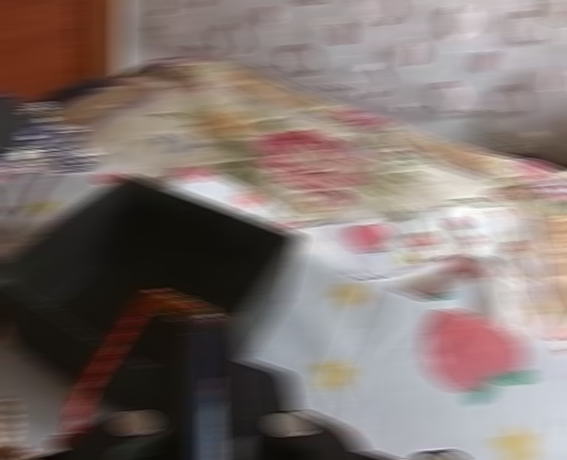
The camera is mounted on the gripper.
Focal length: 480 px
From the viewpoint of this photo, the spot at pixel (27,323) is 21 cm away.
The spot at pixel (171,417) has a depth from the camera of 8 cm.
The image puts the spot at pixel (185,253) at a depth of 31 cm.
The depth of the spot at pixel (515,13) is 162 cm.
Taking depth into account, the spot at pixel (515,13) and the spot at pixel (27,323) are 198 cm apart.
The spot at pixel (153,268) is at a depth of 32 cm.
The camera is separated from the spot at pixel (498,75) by 177 cm.
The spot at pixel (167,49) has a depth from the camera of 213 cm.
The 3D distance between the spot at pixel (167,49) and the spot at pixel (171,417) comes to 230 cm.
